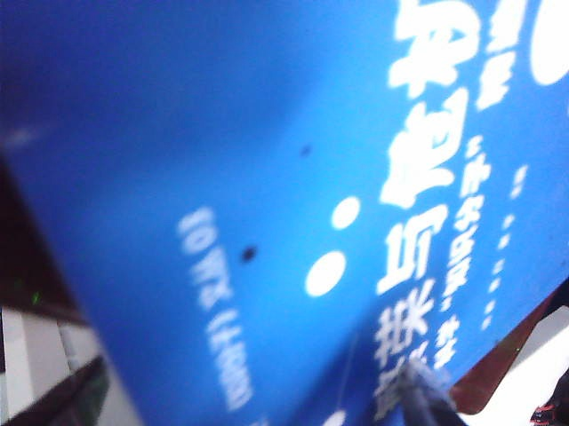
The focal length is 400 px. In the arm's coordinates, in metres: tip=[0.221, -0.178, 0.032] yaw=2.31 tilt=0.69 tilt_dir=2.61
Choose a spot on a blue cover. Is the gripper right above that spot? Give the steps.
Blue cover: at (287, 199)
Where the gripper would land: (252, 375)
Error right in the image: about -0.012 m, after correcting for the viewing angle (in raw pixels, the point is right of the landing spot)
Error up in the image: about 0.051 m
Image right, in the arm's axes = (cos(yaw), sin(yaw)) = (cos(2.31), sin(2.31)) = (-0.674, 0.739)
Image up, in the arm's axes = (-sin(yaw), cos(yaw)) = (-0.739, -0.674)
Move = error right * image right + error up * image up = -0.012 * (-0.674, 0.739) + 0.051 * (-0.739, -0.674) = (-0.030, -0.043) m
Goal = tip + move = (0.221, -0.178) + (-0.030, -0.043) = (0.191, -0.221) m
Distance to move = sqrt((-0.030)^2 + (-0.043)^2) = 0.052 m
Lined up (within 0.02 m)? 0.052 >= 0.02, so no
